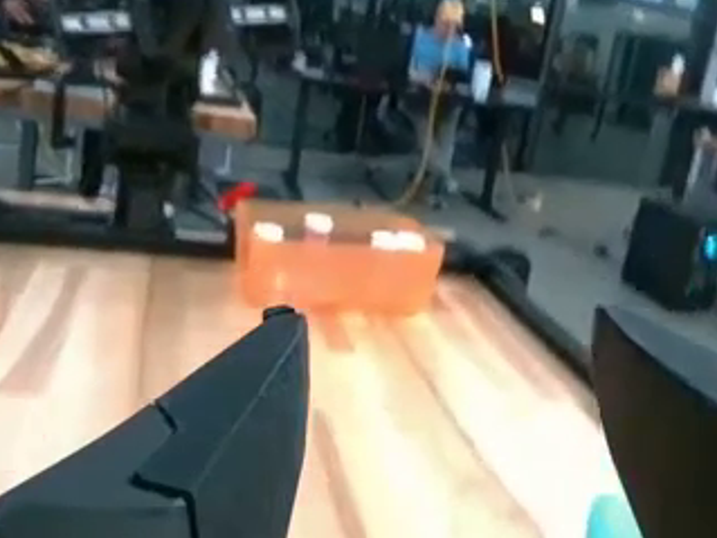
### Find the distance between the spot at pixel 551,64 and the camera. (in m)
4.97

### Find the distance between the spot at pixel 702,201 and the camera. (in m)
3.52

### Find the distance between the spot at pixel 113,50 and the camera. (in m)
0.54

### Find the distance between the spot at pixel 625,181 and the camera. (in m)
5.26

### Find the distance between the spot at pixel 639,160 and the camera. (in m)
5.23

### Find the distance between the spot at pixel 174,228 and the camera. (in m)
0.76

### How far from the spot at pixel 625,181 is the spot at pixel 113,50? (in m)
5.20

